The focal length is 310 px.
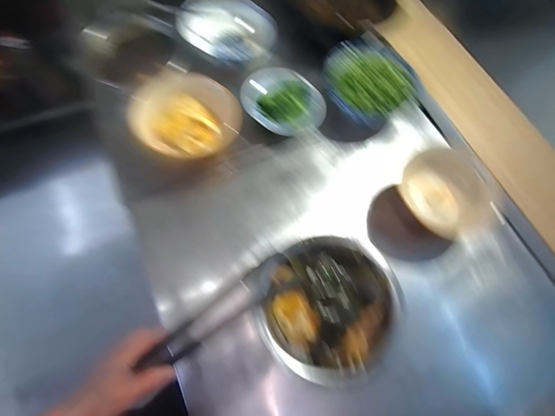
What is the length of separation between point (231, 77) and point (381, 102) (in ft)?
1.258

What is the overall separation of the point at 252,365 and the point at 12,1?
1.456 m

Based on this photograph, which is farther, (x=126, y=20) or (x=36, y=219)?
(x=36, y=219)

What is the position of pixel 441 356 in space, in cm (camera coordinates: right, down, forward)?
(30.7, 27.8, 58.8)

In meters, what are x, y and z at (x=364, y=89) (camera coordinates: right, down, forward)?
(0.204, -0.280, 0.738)

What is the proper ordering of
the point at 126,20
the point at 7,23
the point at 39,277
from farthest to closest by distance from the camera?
1. the point at 39,277
2. the point at 7,23
3. the point at 126,20

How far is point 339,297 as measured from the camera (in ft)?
1.885

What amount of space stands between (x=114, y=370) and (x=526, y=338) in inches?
27.36

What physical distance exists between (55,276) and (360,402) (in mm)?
1391

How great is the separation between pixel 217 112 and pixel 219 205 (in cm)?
22.7

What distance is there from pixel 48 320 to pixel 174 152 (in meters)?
1.189

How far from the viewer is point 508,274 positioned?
63.6 centimetres

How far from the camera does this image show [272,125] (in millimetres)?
723

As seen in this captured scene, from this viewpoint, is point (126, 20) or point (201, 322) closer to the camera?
point (201, 322)

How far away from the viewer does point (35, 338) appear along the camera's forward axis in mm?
1310

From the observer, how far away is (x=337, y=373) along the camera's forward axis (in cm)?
53.1

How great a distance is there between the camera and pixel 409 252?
675 mm

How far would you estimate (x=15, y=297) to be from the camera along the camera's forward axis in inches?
51.91

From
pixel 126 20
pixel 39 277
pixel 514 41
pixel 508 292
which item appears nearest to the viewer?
pixel 508 292

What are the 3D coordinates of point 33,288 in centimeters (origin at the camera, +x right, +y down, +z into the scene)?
(-105.3, 34.8, 134.9)

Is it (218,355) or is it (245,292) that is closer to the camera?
(245,292)

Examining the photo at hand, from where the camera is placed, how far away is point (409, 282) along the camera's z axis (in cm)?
64.7

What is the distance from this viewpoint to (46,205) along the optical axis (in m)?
1.427
